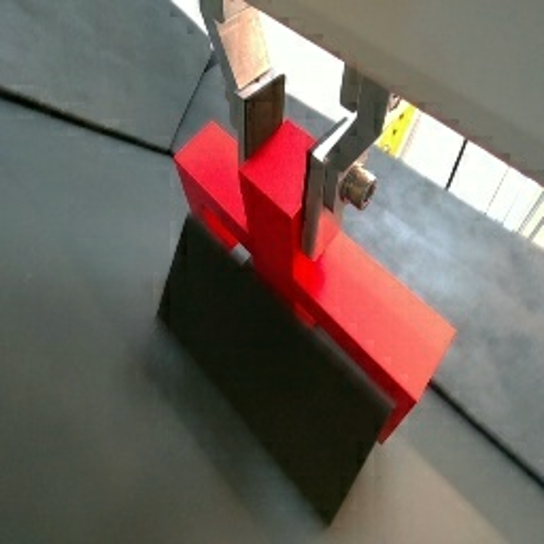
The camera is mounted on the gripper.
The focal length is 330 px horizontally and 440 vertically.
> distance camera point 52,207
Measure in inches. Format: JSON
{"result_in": 8.5}
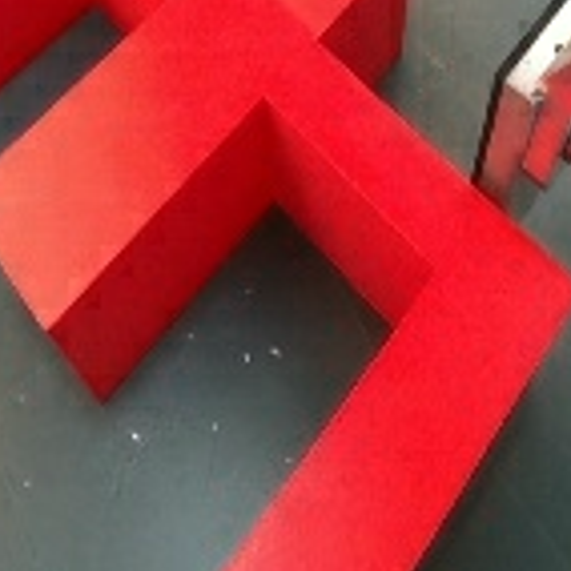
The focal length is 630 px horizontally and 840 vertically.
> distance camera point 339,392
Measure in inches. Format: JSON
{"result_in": 5.2}
